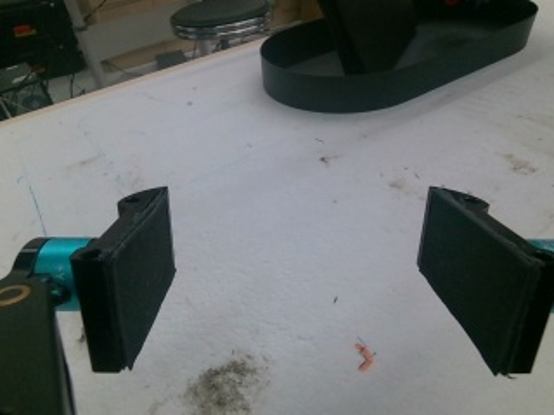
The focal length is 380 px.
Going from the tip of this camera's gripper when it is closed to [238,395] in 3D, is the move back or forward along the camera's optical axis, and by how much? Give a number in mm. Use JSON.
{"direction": "forward", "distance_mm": 26}

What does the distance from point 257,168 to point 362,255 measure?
0.10 meters

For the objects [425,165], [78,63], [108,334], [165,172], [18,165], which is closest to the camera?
[108,334]

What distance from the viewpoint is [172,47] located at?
2163 millimetres

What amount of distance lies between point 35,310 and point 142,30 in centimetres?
200.3

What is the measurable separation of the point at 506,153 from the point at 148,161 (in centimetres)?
24.1

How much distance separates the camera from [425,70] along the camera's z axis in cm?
29.6

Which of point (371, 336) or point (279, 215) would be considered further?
point (279, 215)

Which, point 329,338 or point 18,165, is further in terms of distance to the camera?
point 18,165

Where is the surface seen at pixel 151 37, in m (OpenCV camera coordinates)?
(-0.613, -0.832, 1.803)

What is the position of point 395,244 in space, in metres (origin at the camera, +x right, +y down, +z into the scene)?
(0.059, 0.019, 0.190)

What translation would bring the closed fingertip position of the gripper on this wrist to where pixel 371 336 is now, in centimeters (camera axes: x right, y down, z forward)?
(3.3, 4.5, 4.0)

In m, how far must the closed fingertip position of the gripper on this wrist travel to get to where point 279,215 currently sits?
0.10

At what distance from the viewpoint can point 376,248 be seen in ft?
0.62

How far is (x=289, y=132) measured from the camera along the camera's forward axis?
0.29 metres

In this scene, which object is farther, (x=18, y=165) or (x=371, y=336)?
(x=18, y=165)

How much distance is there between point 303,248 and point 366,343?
5.8cm

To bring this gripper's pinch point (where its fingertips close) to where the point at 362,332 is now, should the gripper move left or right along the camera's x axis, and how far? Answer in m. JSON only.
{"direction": "right", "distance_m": 0.030}

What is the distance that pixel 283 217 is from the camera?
8.39 inches

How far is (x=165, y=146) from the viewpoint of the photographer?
287 millimetres

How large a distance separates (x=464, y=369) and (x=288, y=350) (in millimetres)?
66

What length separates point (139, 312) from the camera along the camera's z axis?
80 millimetres

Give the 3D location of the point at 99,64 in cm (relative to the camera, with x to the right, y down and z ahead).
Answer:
(-78.0, -62.7, 161.4)

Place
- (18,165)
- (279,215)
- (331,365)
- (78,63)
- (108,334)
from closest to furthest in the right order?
(108,334) → (331,365) → (279,215) → (18,165) → (78,63)

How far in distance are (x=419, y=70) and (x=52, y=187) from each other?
28.6cm

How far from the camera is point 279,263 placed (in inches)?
7.38

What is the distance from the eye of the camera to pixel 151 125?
1.038 feet
